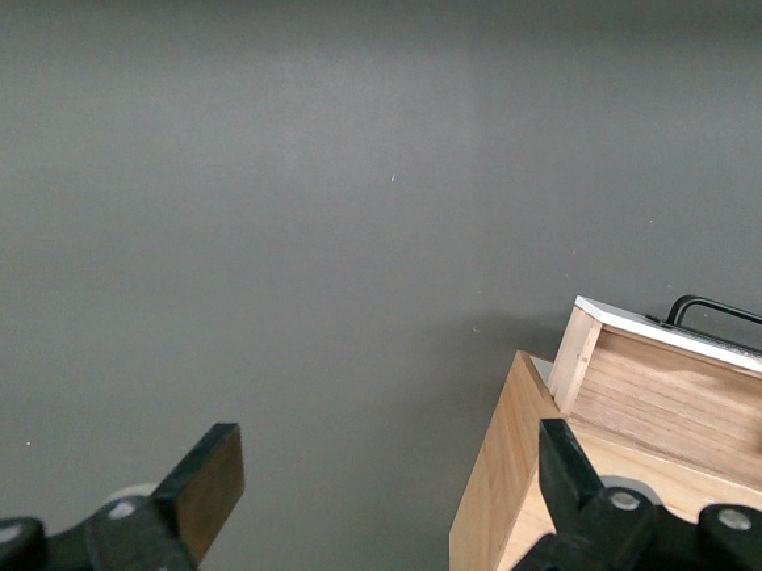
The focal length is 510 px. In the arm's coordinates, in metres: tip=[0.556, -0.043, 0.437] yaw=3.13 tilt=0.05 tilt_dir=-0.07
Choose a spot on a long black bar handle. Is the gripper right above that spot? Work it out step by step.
Long black bar handle: pixel (690, 301)
Where the gripper would land: (435, 281)
Gap right in the image ≈ 0.237 m
Gap up in the image ≈ -0.003 m
Image right, in the arm's axes = (cos(yaw), sin(yaw)) = (cos(3.13), sin(3.13)) = (-1.000, 0.012)
Image up, in the arm's axes = (-sin(yaw), cos(yaw)) = (-0.012, -1.000)
Move = gap right · image right + gap up · image up = 0.237 · (-1.000, 0.012) + (-0.003) · (-0.012, -1.000) = (-0.237, 0.006) m
New position = tip + move = (0.556, -0.043) + (-0.237, 0.006) = (0.319, -0.037) m
Length of the move = √((-0.237)² + 0.006²) = 0.237 m
Lined up (within 0.02 m)? 0.237 ≥ 0.02, so no
